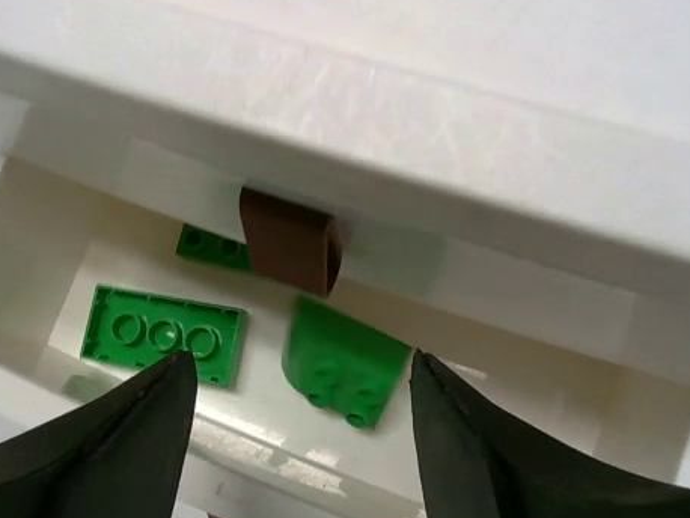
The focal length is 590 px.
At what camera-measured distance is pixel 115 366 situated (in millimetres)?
241

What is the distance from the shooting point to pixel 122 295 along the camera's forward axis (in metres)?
0.246

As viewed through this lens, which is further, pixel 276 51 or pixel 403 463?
pixel 403 463

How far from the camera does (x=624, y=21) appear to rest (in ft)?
0.313

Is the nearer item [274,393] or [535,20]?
[535,20]

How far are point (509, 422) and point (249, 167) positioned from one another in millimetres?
62

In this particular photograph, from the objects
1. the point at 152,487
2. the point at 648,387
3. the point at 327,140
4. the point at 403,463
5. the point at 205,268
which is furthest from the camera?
the point at 205,268

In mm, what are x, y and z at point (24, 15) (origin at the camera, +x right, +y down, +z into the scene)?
(-51, -39, 95)

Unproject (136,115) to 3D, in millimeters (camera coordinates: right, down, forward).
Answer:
(-34, -23, 97)

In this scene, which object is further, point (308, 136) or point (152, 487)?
point (152, 487)

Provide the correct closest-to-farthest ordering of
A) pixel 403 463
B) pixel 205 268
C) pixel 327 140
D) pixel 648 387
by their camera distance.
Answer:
pixel 327 140 < pixel 648 387 < pixel 403 463 < pixel 205 268

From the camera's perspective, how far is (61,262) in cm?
24.6

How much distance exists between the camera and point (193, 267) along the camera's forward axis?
0.253m

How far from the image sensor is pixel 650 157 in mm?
83

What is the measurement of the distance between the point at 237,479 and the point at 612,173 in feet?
0.444

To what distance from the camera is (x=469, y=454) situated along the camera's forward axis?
0.091 meters

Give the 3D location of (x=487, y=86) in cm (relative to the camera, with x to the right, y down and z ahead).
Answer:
(2.2, -2.6, 9.3)

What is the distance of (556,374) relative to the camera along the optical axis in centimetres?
23.2

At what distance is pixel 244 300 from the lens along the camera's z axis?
0.249 metres

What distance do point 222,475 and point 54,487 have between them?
0.106 metres

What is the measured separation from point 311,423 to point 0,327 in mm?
127

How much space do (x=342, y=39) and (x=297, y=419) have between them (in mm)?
174
